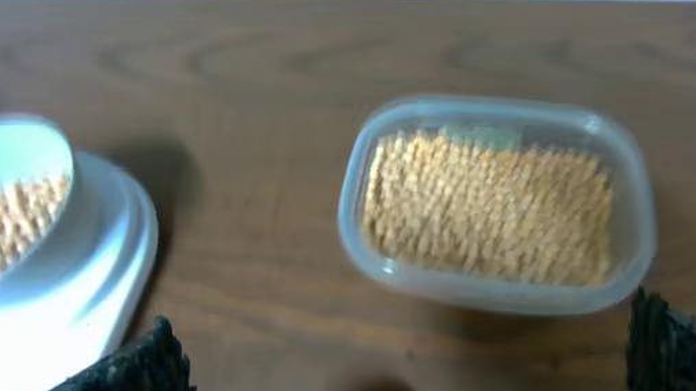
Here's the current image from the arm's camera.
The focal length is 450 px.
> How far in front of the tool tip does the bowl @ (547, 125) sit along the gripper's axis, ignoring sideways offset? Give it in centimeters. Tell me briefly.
About 18.8 cm, forward only.
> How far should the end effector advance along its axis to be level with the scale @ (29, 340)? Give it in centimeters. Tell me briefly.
About 12.4 cm, forward only.
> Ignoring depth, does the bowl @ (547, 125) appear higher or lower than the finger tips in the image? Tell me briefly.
In the image, the bowl @ (547, 125) appears higher than the finger tips.
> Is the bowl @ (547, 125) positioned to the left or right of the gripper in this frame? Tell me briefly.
I'd say right.
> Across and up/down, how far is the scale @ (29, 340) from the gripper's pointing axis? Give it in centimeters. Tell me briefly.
It's 21.0 cm left and 11.2 cm down.
